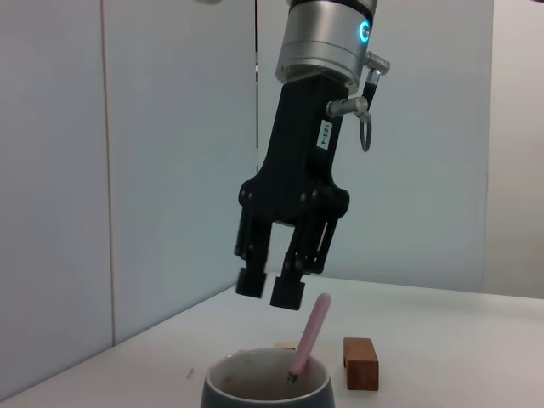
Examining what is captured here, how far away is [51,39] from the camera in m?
0.52

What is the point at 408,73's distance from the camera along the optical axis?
34.30 inches

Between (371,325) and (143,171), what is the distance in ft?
1.17

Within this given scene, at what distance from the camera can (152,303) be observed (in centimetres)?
68.9

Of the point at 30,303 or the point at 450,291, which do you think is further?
the point at 450,291

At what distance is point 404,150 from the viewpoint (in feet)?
2.90

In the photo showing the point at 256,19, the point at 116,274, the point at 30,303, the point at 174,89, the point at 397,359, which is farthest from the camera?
the point at 256,19

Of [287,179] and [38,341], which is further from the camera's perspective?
[38,341]

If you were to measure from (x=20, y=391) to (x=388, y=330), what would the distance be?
1.391ft

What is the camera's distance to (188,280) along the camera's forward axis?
76.6cm

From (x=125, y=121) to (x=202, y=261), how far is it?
26.6 cm

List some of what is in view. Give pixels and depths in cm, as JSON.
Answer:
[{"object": "cup", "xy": [268, 387], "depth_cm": 36.1}, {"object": "spoon", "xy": [308, 336], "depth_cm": 34.6}]

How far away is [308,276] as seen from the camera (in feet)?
3.11

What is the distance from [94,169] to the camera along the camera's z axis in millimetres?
583

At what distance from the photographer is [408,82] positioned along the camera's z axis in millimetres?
872

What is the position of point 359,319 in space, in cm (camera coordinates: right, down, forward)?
(12.7, 15.4, 70.7)

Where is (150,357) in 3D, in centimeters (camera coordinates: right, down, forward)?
(-13.0, 17.1, 58.9)

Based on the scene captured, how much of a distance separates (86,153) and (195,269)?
27.8 cm
